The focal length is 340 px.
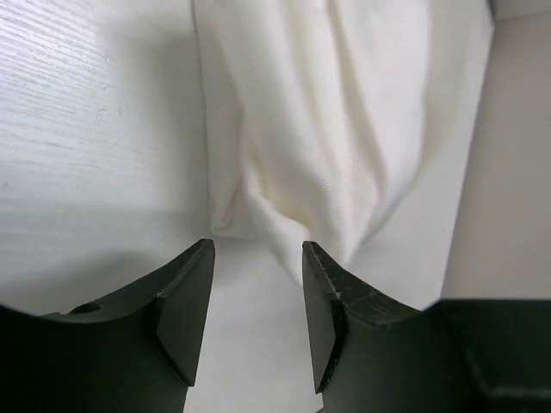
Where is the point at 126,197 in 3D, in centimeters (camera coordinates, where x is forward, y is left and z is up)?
(17.0, 7.2, 0.6)

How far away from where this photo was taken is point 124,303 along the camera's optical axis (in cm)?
7.8

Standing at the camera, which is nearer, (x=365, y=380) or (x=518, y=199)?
(x=365, y=380)

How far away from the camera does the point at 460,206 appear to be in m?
0.714

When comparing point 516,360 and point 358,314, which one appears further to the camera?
point 358,314

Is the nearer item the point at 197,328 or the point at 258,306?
the point at 197,328

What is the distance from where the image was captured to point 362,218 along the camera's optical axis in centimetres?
21.0

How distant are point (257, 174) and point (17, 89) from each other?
110 millimetres

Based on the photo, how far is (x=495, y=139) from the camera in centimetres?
68.3

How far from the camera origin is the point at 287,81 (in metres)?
0.166

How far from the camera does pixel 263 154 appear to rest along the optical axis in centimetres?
17.8

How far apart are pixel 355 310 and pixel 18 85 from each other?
0.147 meters

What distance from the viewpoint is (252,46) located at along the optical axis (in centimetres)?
16.3

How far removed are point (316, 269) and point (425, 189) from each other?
48.4 centimetres

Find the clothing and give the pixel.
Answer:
[344, 129]

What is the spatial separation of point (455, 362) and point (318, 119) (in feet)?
0.530

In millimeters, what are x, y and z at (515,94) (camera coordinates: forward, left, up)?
(669, -493, 232)

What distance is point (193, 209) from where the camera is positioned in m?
0.202
